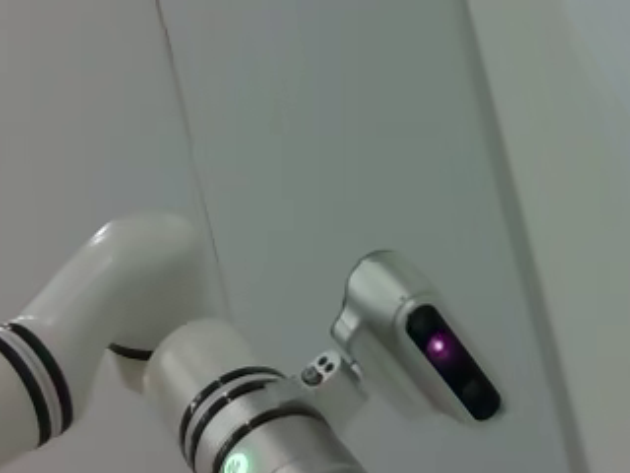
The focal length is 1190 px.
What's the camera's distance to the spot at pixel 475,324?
It's 1.32 m away.
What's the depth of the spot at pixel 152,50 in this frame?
It's 1.40 m away.
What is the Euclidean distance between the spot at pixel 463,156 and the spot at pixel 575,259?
About 0.26 m.
